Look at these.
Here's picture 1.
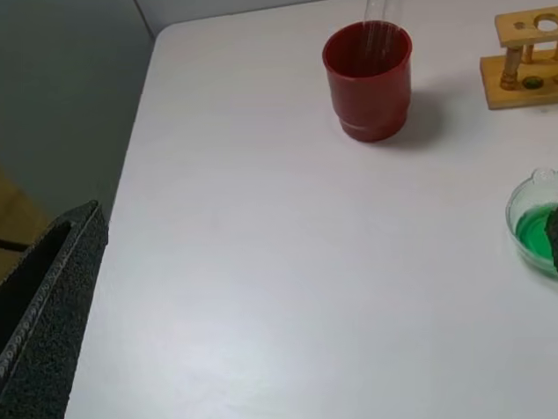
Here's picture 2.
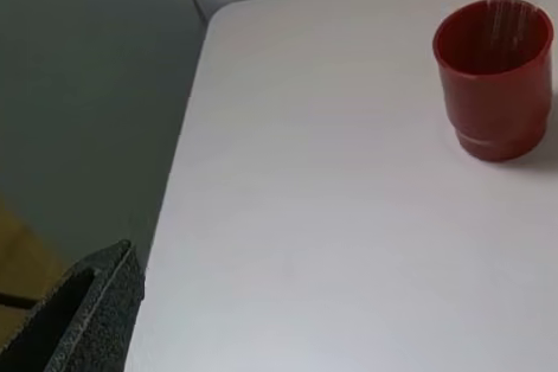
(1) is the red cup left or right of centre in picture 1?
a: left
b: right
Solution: b
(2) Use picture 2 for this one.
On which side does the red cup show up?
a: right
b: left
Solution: a
